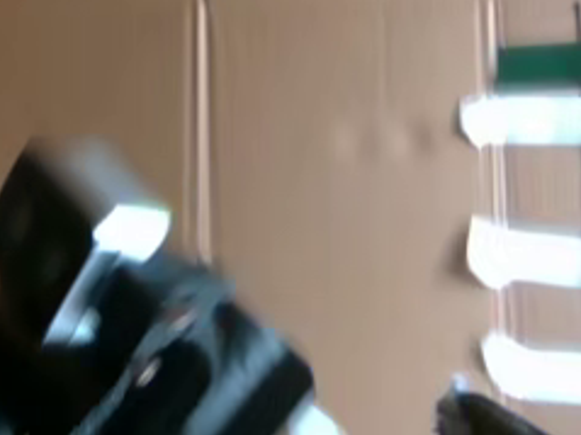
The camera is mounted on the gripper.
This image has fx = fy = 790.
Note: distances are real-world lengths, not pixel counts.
Straight-line distance, pixel column 309, row 95 to pixel column 489, row 47: 18.2 cm.
From the lens, pixel column 64, row 61 is about 81.8 cm away.
The Euclidean distance from pixel column 91, row 195 to pixel column 137, row 88 measures 64.2 cm.
The direct distance between pixel column 100, row 25 and pixel column 40, row 314 works out to 67.5 cm.
